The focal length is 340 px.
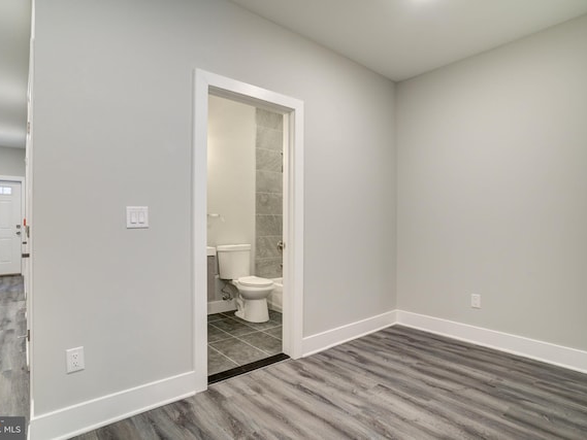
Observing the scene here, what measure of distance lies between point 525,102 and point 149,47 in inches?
114

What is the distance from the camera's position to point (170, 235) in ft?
6.73

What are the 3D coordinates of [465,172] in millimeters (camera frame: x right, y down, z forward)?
(1607, -444, 3195)

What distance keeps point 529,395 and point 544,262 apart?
3.56 ft

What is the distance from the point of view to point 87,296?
1.76 metres

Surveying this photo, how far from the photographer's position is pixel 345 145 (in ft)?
10.4

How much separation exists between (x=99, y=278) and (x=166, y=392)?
81 cm

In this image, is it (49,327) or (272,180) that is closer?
(49,327)

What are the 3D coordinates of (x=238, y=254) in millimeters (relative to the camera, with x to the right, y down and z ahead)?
(-671, 415, 4079)

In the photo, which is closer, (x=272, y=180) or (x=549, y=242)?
(x=549, y=242)

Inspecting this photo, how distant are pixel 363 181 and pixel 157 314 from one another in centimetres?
224

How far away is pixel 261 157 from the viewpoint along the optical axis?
169 inches

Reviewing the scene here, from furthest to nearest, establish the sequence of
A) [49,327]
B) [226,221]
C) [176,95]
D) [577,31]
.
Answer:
1. [226,221]
2. [577,31]
3. [176,95]
4. [49,327]

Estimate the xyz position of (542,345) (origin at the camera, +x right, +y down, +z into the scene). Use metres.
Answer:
(1.98, 1.00, 2.74)

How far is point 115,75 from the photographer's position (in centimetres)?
185

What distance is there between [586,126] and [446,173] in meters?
1.06

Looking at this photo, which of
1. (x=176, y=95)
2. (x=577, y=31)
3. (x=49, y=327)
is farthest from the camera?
(x=577, y=31)

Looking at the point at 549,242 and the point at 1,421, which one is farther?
the point at 549,242

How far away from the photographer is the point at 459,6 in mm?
2400

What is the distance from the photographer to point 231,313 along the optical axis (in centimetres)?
408

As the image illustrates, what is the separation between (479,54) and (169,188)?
295cm

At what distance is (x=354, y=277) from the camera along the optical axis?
3.24m

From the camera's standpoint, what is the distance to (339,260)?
311 centimetres
